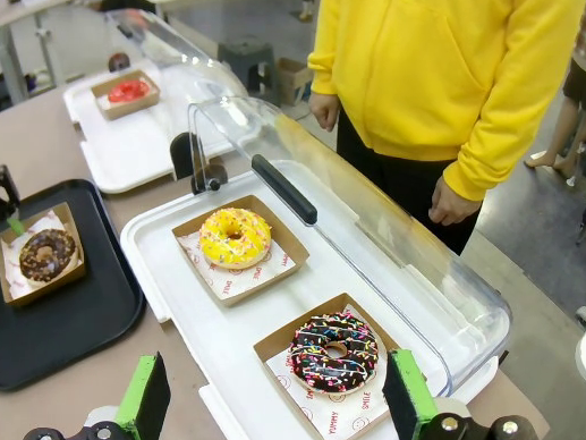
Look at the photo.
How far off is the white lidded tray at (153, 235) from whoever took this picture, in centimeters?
Approximately 56.3 centimeters.
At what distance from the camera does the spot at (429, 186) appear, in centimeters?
69.1 centimeters, roughly.
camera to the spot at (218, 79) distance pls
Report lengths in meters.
Maybe 0.576 meters.
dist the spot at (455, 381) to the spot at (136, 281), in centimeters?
Around 40.2 centimeters.
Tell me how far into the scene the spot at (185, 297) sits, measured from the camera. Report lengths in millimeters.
It's roughly 493 millimeters from the lens.
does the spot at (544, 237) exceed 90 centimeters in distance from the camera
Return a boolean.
True
